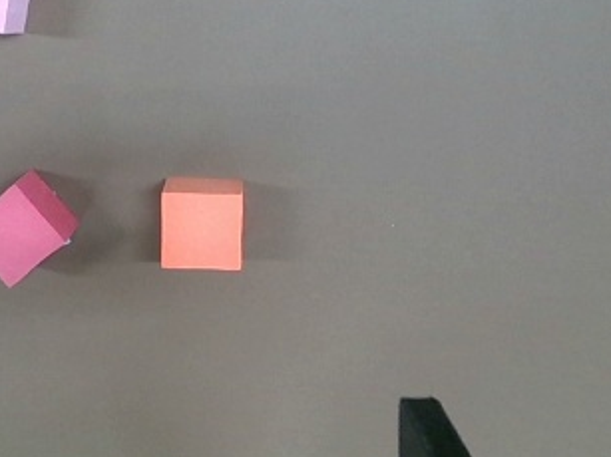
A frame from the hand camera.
In camera coordinates, the spot at x=200, y=36 has a depth of 0.600 m.
A string stretched from the spot at x=200, y=36 to the spot at x=303, y=243 would measure 0.192 m.
The direct distance between the spot at x=544, y=322 and the spot at x=245, y=312 works out to 0.255 m.
The estimated depth of the spot at x=544, y=322 from the camera is 0.694 m.
From where the picture was taken, the spot at x=530, y=142 is about 0.649 m away.
In camera coordinates, the spot at x=574, y=78 has a depth of 0.638 m.
The segment joining the spot at x=235, y=68 and the spot at x=530, y=142 has a length of 0.249 m.
The camera is separated from the spot at x=303, y=243 by 0.655 m.
